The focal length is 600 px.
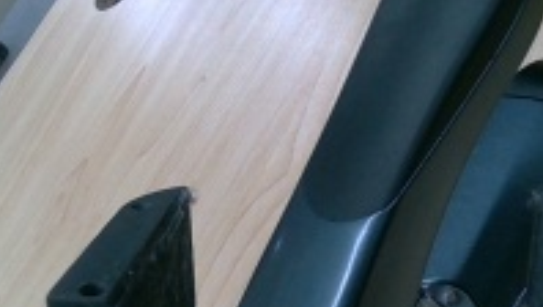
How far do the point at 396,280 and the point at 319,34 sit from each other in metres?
0.205

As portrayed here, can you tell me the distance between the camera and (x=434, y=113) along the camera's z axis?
131mm

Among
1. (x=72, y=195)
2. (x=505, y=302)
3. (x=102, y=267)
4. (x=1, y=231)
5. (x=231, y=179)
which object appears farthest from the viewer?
(x=1, y=231)

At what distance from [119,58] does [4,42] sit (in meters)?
1.871

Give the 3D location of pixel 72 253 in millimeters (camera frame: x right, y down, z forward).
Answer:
(-114, 58, 345)

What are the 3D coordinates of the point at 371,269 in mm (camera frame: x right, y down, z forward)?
(22, 26, 128)

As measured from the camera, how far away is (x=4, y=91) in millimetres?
508

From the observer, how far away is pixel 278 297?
135 mm

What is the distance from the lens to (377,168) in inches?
5.19

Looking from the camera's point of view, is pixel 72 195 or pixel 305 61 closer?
pixel 305 61

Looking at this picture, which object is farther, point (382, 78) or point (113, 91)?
point (113, 91)

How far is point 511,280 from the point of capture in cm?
18.2

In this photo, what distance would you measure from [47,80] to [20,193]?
0.334 feet

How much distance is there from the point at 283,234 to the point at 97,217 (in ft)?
0.765

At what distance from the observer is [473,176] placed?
0.682 feet

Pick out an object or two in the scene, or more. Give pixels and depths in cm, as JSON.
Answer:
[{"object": "black stapler", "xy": [434, 72], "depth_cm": 13.3}]

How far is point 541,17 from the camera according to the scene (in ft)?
0.470

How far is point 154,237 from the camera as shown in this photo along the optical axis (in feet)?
0.288
